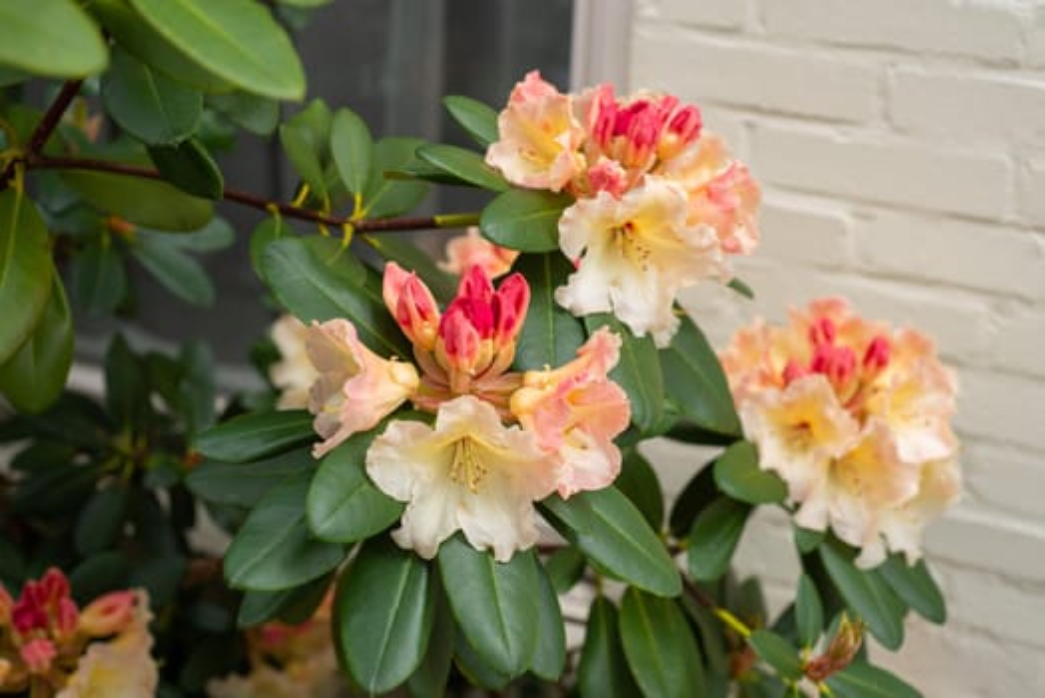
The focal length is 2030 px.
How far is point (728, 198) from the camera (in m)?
1.06
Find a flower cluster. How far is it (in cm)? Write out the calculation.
Pixel: (469, 411)
Edges: (306, 348), (617, 471)
Apparent size = √((617 − 306)² + (471 − 348)²) = 334 px
True size ≈ 16.6 cm
Distance from the camera = focal length × true size / apparent size = 2030 × 16.6 / 334 = 100.9 cm
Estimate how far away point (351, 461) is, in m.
0.99
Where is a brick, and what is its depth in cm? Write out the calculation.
Pixel: (882, 170)
Edges: (752, 150), (1008, 188)
Apparent size = √((1008 − 752)² + (188 − 150)²) = 259 px
True size ≈ 17.0 cm
Distance from the camera = focal length × true size / apparent size = 2030 × 17.0 / 259 = 133.2 cm
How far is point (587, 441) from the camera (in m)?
1.01
